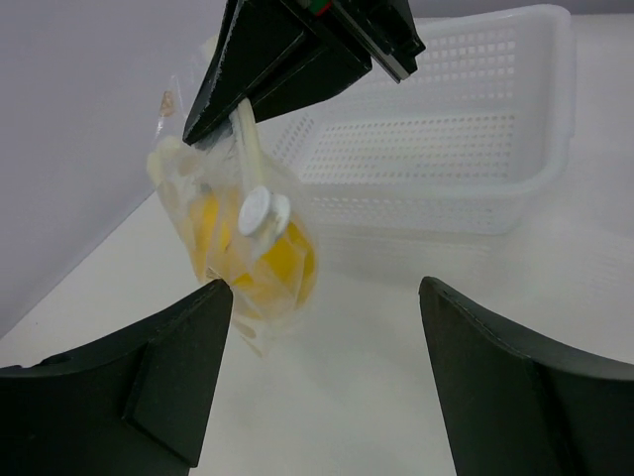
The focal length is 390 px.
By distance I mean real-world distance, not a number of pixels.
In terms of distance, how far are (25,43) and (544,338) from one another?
2.125 ft

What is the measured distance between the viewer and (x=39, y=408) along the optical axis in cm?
5.2

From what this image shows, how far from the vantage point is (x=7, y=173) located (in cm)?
52.0

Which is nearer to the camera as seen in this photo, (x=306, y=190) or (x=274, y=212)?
(x=274, y=212)

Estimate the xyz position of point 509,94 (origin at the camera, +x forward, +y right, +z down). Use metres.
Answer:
(0.456, 0.223, -0.171)

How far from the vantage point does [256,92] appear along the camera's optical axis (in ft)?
0.51

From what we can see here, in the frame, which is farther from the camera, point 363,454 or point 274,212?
point 363,454

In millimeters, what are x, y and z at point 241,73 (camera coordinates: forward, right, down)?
(146, -31, -63)

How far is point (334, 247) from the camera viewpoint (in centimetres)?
43.5

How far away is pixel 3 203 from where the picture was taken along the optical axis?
52.7cm

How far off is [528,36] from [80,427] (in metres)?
0.49

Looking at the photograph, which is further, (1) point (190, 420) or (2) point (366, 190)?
(2) point (366, 190)

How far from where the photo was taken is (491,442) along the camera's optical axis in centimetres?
8.5

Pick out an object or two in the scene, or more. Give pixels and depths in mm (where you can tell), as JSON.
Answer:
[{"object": "fake food", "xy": [287, 263], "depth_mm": 174}, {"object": "clear perforated tray", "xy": [446, 149]}, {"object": "white slider", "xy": [263, 213], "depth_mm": 121}, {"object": "bag", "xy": [233, 213]}]

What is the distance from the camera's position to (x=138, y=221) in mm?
613

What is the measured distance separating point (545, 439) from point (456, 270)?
0.32m

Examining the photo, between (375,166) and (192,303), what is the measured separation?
0.41 m

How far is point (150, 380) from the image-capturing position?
8.2cm
